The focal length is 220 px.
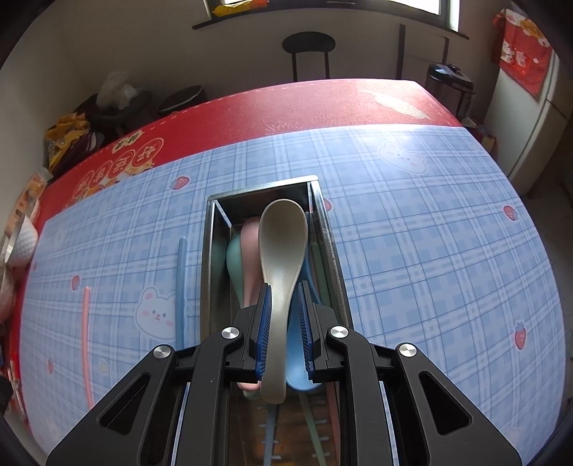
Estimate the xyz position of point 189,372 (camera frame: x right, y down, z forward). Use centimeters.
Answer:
(-3.4, 4.9, 6.4)

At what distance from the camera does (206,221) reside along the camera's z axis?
172 mm

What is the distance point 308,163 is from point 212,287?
175 millimetres

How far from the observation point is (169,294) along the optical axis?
7.36 inches

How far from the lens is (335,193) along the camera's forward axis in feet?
0.716

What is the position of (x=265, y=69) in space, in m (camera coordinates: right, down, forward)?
(-0.084, -0.838, 0.864)

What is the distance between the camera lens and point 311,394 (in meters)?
0.130

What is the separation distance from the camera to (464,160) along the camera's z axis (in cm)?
22.1

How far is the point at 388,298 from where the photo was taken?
0.159 m

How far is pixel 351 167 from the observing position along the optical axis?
0.765 ft

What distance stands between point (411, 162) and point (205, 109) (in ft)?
1.267

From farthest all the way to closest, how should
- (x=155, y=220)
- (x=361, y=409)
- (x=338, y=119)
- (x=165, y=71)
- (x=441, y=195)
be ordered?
(x=165, y=71) → (x=338, y=119) → (x=155, y=220) → (x=441, y=195) → (x=361, y=409)

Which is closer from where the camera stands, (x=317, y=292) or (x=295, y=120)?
(x=317, y=292)

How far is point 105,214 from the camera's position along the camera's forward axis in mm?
268

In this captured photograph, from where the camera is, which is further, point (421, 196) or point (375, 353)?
point (421, 196)

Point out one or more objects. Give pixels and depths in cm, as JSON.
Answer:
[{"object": "grey metal utensil tray", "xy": [211, 251], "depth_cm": 15.9}, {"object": "beige spoon", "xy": [281, 247], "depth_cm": 15.7}]

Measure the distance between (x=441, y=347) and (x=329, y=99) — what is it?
1.265 feet

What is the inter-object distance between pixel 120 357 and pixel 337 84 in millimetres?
552
